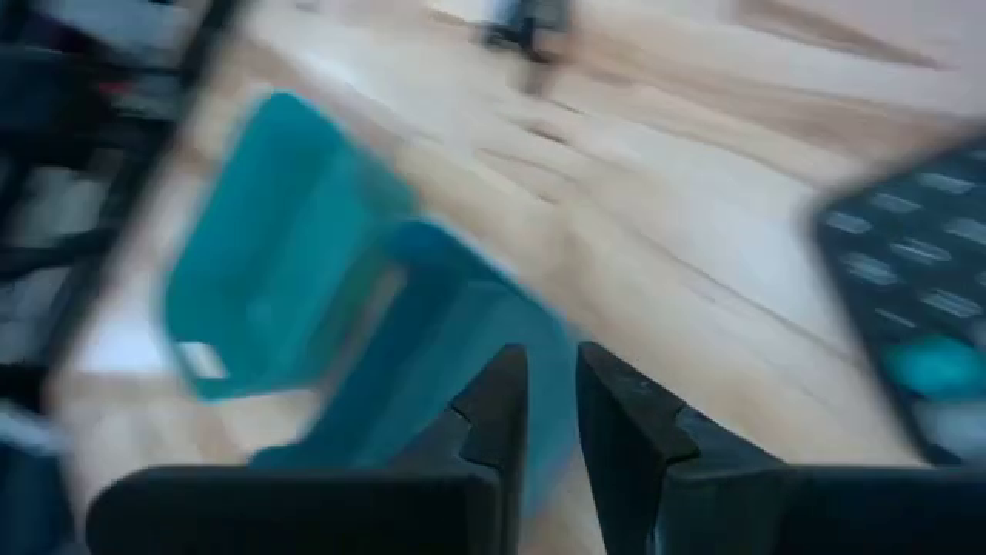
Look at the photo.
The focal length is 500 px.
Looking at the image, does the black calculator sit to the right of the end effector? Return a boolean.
true
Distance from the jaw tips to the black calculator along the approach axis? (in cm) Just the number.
10
